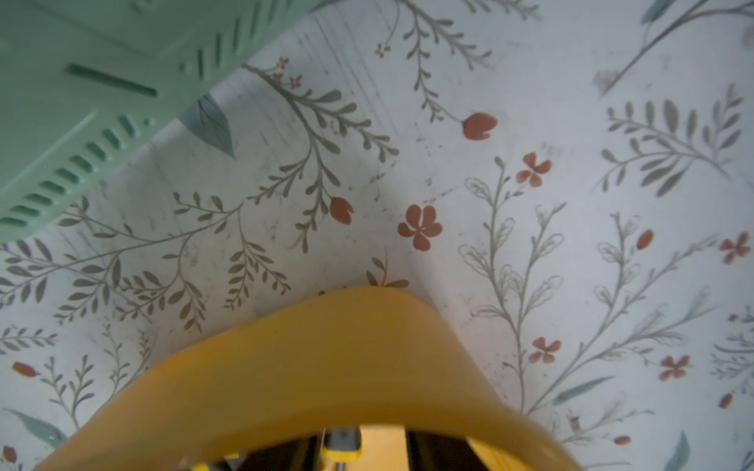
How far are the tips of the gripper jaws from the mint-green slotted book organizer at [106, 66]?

4.3 in from the fingertips.

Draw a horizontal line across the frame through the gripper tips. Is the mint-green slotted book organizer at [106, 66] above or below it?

The mint-green slotted book organizer at [106, 66] appears above the gripper tips in the frame.

